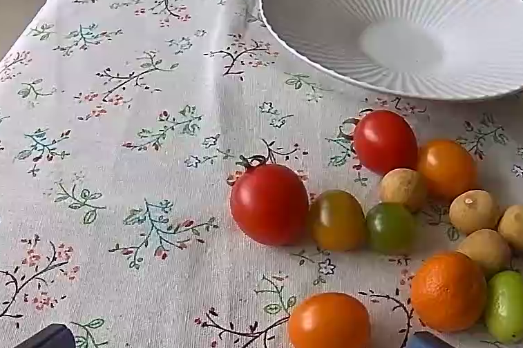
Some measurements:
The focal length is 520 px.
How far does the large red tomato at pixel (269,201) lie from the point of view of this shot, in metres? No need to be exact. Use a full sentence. Measured from the camera, the large red tomato at pixel (269,201) is 0.24 m away.
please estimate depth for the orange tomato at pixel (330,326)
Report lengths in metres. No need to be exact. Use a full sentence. From the lens, the orange tomato at pixel (330,326) is about 0.21 m away.
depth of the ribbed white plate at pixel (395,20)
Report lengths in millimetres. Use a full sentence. The ribbed white plate at pixel (395,20) appears at a camera distance of 367 mm.
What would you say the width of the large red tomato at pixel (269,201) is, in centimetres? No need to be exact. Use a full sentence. The true width of the large red tomato at pixel (269,201) is 4 cm.
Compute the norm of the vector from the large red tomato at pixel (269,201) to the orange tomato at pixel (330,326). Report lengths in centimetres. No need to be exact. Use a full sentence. The estimated distance from the orange tomato at pixel (330,326) to the large red tomato at pixel (269,201) is 7 cm.
